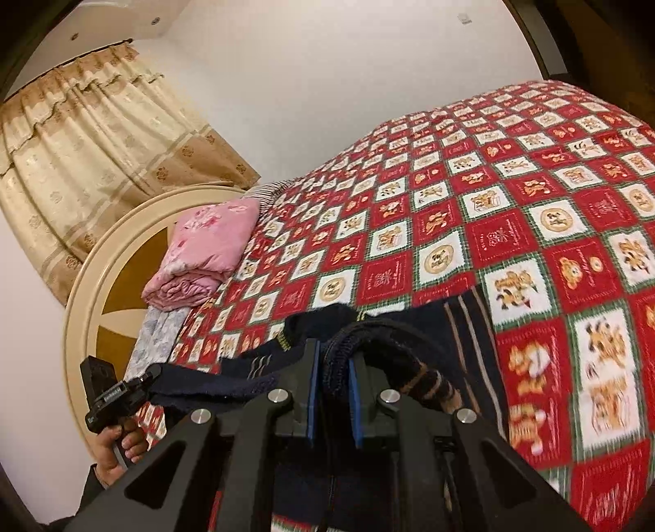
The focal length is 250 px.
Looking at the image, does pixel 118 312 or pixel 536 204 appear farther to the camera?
pixel 118 312

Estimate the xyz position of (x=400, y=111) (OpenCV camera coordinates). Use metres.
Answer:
(0.481, -1.167, 1.389)

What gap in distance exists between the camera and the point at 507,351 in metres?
0.200

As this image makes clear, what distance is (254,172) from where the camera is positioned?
1679 millimetres

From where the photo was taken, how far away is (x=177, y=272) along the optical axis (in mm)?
800

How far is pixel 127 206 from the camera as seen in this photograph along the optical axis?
37.95 inches

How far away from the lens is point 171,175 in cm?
119.0

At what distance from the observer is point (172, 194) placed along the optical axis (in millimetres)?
1139

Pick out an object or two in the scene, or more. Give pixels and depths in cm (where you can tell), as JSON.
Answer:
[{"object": "folded pink quilt", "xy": [205, 253], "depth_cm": 82.3}, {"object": "headboard", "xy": [102, 294]}]

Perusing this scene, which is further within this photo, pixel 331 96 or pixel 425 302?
pixel 331 96

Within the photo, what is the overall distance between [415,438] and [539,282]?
259 mm

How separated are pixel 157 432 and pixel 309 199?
36.19 inches

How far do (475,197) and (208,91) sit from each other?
83.94 inches

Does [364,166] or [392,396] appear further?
[364,166]

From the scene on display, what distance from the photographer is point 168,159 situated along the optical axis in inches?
45.75

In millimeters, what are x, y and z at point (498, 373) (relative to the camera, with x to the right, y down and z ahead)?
(152, 83, 180)

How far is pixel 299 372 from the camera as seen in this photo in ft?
0.318

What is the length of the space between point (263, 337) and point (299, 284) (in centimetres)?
13.0
